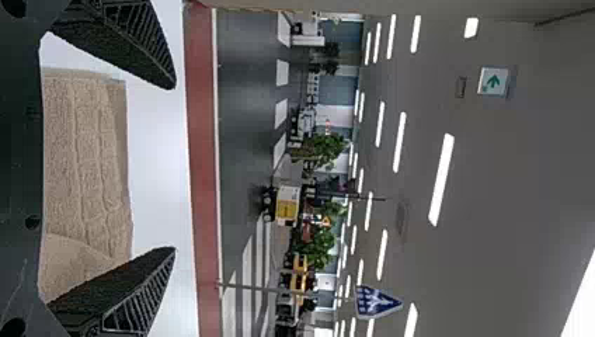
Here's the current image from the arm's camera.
Comparing how far the towel @ x=89, y=162 and the point at x=538, y=73 are from the camera, the nearer is the towel @ x=89, y=162.
Measured from the camera, the point at x=542, y=302 is 2.14 meters away.
Along the camera's viewing axis, the point at x=331, y=306 is 11.15 meters out.
